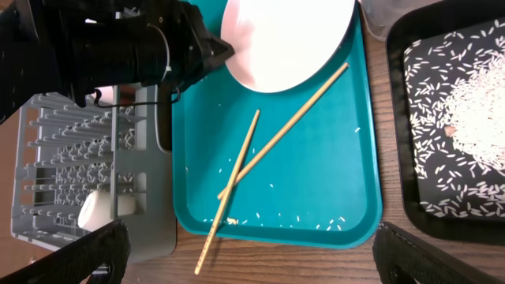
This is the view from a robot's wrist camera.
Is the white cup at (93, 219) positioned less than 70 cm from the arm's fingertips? yes
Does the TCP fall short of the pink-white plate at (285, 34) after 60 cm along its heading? no
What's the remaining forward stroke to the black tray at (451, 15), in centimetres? 16.5 cm
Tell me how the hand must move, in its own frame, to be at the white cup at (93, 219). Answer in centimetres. left: 22.5 cm; down: 18.1 cm; forward: 20.9 cm
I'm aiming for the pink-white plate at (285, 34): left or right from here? right
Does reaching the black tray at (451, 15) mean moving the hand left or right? right
